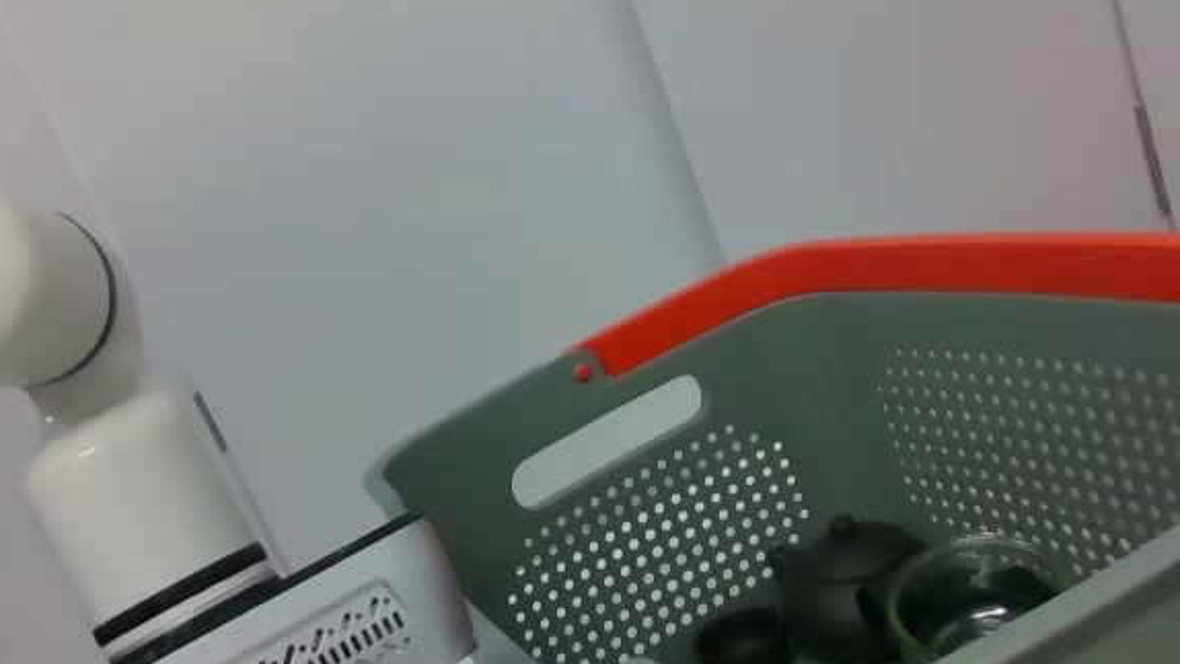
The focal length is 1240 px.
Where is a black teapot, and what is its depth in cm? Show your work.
Pixel: (835, 576)
Opposite edges: (819, 658), (854, 518)
Apparent size = sqrt((854 - 819)^2 + (658 - 518)^2) = 144 px
Actual size: about 6.9 cm
Depth = focal length * actual size / apparent size = 1240 * 6.9 / 144 = 59.4 cm
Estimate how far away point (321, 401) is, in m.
0.829
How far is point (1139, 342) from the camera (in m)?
0.449
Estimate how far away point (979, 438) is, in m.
0.548
